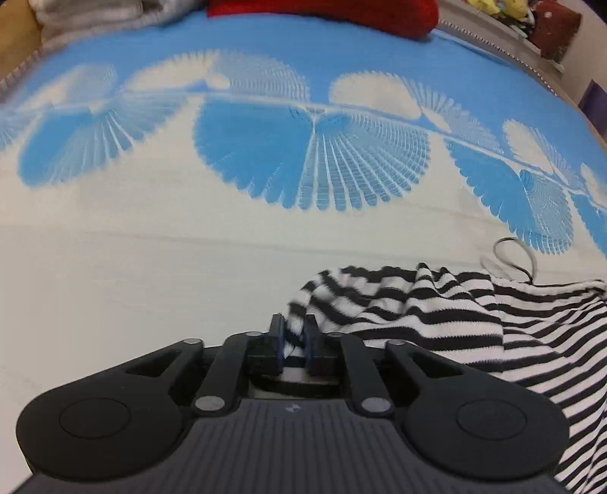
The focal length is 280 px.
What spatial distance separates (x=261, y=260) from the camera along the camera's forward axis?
0.192 m

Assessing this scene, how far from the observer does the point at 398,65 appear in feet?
1.290

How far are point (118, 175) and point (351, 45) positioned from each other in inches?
17.79

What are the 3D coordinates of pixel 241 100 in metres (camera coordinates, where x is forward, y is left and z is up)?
(0.282, 0.065, 0.171)

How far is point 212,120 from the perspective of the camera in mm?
259

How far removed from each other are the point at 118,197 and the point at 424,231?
0.865 ft

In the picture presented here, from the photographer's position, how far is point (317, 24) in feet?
1.515

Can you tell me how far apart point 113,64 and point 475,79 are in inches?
28.58

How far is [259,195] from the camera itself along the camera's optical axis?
0.218 m

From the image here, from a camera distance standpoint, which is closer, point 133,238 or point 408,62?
point 133,238

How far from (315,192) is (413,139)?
0.500 feet

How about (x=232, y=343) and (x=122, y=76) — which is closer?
(x=232, y=343)

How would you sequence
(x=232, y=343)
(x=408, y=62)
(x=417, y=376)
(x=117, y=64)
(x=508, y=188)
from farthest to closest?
(x=408, y=62) → (x=117, y=64) → (x=508, y=188) → (x=232, y=343) → (x=417, y=376)

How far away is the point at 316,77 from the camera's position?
0.327 m

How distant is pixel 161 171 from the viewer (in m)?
0.221

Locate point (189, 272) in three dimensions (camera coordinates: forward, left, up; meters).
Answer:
(0.181, 0.075, -0.014)

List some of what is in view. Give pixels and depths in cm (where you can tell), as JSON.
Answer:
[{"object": "bedspread", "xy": [151, 266], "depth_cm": 18.0}, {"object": "striped garment", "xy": [436, 315]}, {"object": "red folded blanket", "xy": [323, 11], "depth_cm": 47.7}]

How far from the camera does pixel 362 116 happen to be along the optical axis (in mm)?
291
